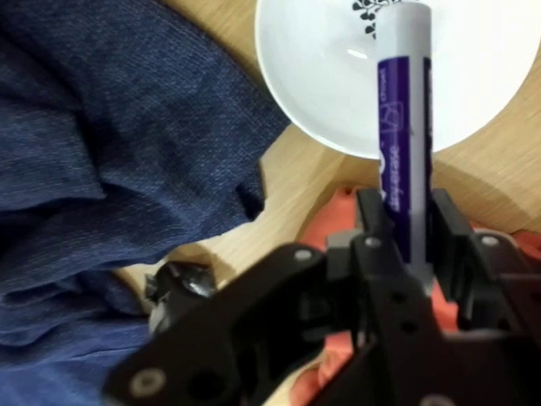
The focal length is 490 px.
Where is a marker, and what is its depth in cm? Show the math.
Location: (398, 105)
Endpoints: (379, 144), (431, 144)
Size in pixels = 431 − 379 = 52 px
Physical size ≈ 1.6 cm
Distance = focal length × physical size ÷ size in pixels = 490 × 1.6 ÷ 52 = 15.1 cm
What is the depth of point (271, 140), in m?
0.345
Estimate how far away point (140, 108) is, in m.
0.344
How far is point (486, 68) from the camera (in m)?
0.289
